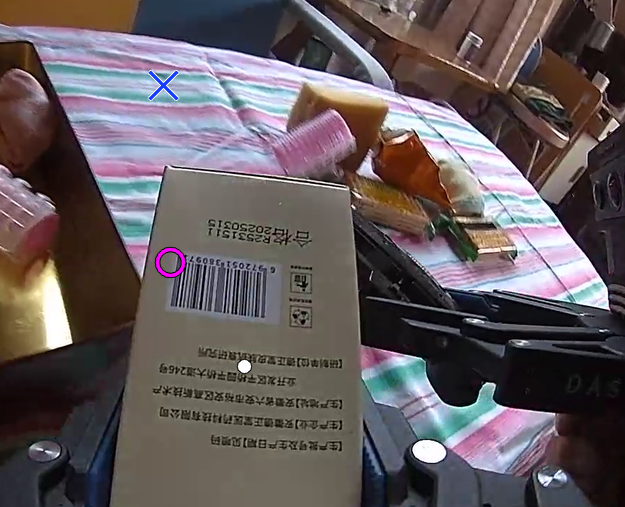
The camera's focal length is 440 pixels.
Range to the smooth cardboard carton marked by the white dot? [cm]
8.7 cm.

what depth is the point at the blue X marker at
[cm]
39.6 cm.

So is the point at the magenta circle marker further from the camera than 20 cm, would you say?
No.

